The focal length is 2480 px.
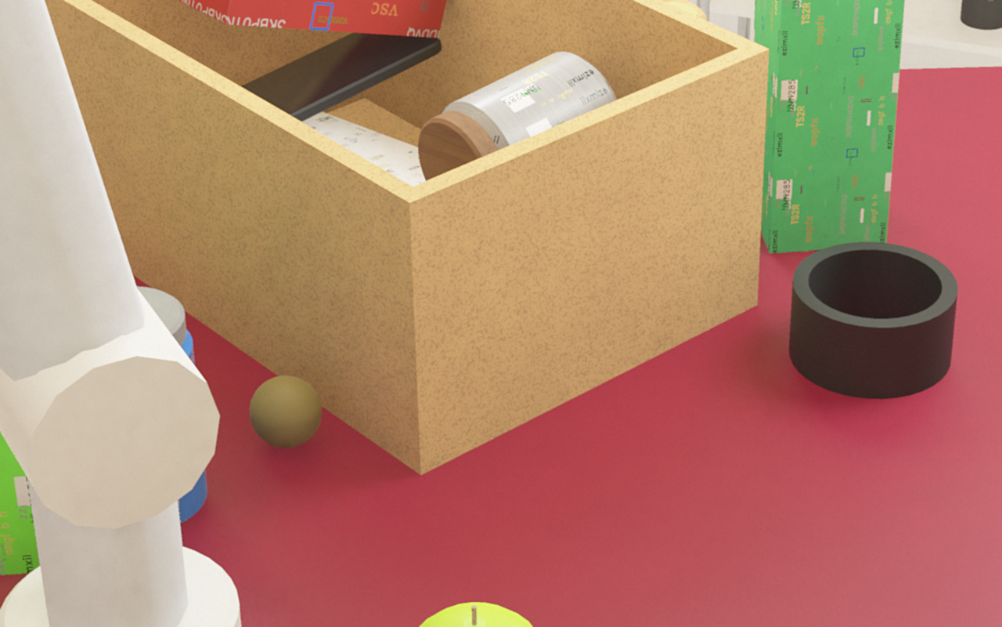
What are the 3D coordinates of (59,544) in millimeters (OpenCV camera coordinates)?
(-204, 106, 1146)

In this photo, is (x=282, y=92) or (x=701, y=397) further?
(x=282, y=92)

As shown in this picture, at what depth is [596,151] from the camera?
1339mm

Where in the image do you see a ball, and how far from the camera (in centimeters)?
(285, 411), 134.9 centimeters

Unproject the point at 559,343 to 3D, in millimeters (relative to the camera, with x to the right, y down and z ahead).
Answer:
(32, 17, 1384)

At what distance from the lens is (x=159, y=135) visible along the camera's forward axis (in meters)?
1.44

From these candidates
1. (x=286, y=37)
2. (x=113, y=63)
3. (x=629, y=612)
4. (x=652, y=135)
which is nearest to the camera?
(x=629, y=612)

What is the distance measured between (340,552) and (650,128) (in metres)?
0.29

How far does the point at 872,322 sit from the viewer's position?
4.541ft

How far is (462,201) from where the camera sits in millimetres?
1285

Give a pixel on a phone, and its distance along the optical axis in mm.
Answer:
(340, 71), 1555 mm

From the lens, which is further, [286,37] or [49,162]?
[286,37]

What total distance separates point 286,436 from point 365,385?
0.05 metres

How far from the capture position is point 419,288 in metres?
1.29

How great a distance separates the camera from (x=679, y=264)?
142.7 centimetres

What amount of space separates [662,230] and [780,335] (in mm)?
112

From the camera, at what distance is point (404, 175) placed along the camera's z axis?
4.978ft

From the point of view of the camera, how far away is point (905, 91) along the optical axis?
1.73 m

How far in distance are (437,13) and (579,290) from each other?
0.913 ft
